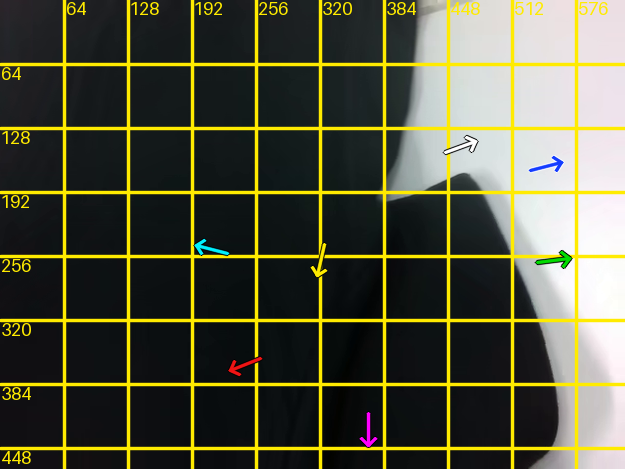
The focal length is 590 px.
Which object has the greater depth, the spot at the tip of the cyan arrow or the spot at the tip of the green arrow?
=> the spot at the tip of the cyan arrow
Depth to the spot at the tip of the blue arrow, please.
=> Approximately 248 mm.
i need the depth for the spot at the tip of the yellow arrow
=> It's roughly 275 mm from the lens.
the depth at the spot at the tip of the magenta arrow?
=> Maybe 237 mm.
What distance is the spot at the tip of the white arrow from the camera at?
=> The camera is 270 mm from the spot at the tip of the white arrow.
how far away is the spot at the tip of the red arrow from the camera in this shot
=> About 279 mm from the camera.
